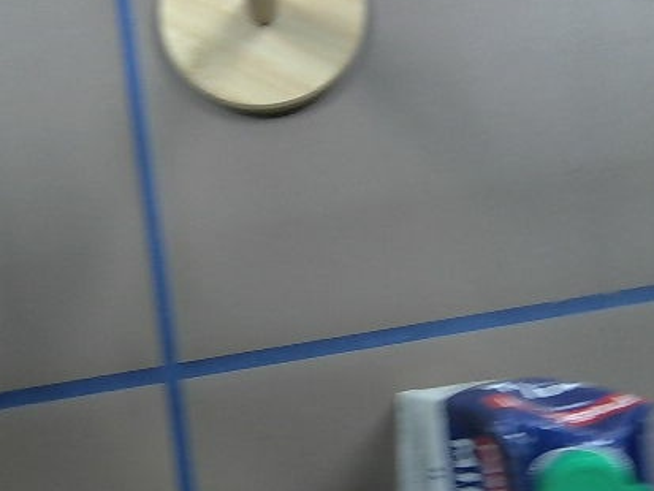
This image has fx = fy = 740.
(1) What's the depth to point [98, 431]?
Solution: The distance from the camera to point [98, 431] is 42.1 cm.
(2) Any idea how far point [45, 235] is from point [341, 353]?
Solution: The straight-line distance between point [45, 235] and point [341, 353] is 19.2 cm.
(3) What's the range from the camera to point [174, 175]?
Solution: Point [174, 175] sits 44.7 cm from the camera.
